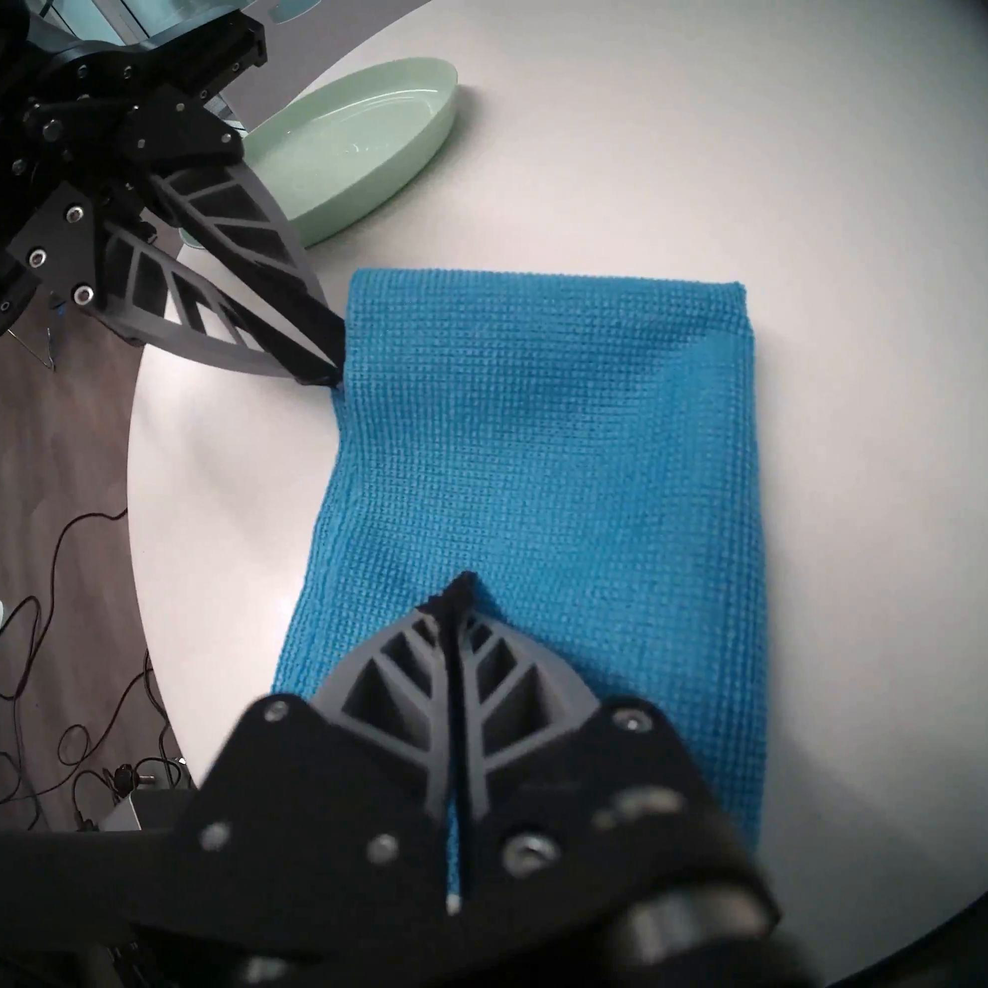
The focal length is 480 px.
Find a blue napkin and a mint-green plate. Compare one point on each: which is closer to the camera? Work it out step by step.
Blue napkin: pixel (545, 433), depth ≈ 12.9 cm
Mint-green plate: pixel (332, 156), depth ≈ 28.1 cm
Comparison: 12.9 < 28.1
Closer: blue napkin
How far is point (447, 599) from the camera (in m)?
0.112
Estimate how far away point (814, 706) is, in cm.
8.8
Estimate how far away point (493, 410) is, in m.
0.130
